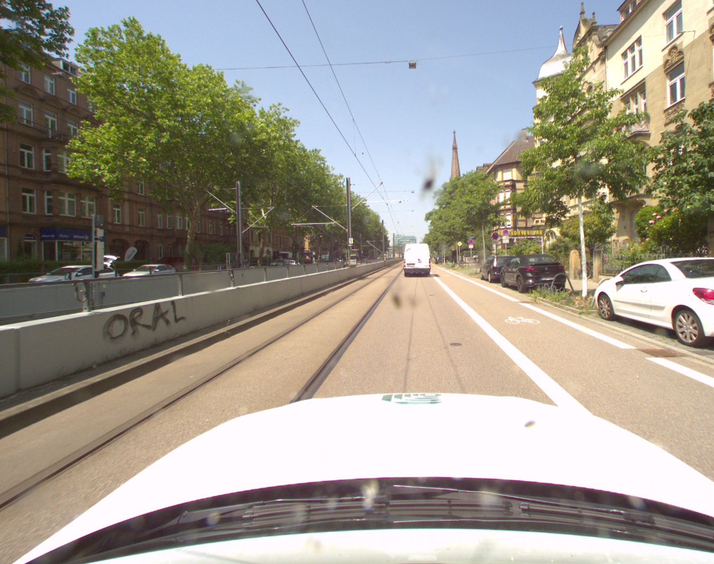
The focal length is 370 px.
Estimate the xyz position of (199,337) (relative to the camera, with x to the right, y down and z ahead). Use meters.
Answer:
(-2.82, 0.97, 7.30)

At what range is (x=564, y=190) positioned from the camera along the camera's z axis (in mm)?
10202

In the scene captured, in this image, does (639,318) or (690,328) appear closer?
(690,328)

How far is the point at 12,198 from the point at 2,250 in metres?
4.17

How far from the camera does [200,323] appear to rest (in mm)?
7930

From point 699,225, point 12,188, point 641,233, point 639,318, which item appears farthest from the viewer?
point 12,188

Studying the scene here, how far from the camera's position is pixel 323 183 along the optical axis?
62.9 m

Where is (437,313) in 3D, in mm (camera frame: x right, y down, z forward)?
(2238, 847, 9810)

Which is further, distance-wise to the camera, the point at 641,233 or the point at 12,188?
the point at 12,188

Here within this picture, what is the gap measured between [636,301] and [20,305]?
55.9 feet

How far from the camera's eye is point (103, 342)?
566 centimetres

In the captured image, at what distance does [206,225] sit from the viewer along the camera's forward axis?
199 feet

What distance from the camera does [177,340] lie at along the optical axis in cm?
707

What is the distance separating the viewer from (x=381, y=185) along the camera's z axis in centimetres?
2543

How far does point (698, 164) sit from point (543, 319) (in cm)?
569

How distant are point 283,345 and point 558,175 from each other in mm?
8419

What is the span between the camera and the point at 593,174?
9.84 m

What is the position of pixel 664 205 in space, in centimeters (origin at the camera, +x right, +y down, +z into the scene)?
(847, -205, 886)

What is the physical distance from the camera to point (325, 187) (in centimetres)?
6304

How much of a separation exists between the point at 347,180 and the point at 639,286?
21555 millimetres

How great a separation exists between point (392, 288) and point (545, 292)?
301 inches

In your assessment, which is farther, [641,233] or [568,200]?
[641,233]

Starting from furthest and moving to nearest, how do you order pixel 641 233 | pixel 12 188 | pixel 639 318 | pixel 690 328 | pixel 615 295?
1. pixel 12 188
2. pixel 641 233
3. pixel 615 295
4. pixel 639 318
5. pixel 690 328
